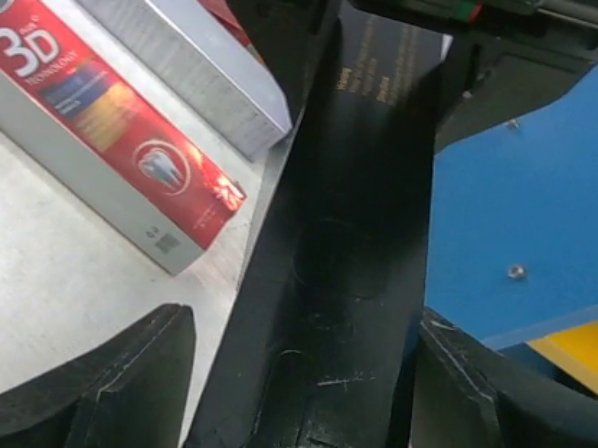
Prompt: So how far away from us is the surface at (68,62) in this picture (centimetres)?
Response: 31.0 centimetres.

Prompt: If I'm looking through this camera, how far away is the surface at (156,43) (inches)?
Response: Estimated at 14.9 inches.

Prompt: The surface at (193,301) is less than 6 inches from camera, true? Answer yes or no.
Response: No

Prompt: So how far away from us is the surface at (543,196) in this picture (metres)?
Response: I'd say 0.337 metres.

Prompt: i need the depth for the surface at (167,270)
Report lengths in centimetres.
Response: The depth is 33.7 centimetres.

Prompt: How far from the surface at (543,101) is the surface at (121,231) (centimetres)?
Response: It's about 24.9 centimetres.

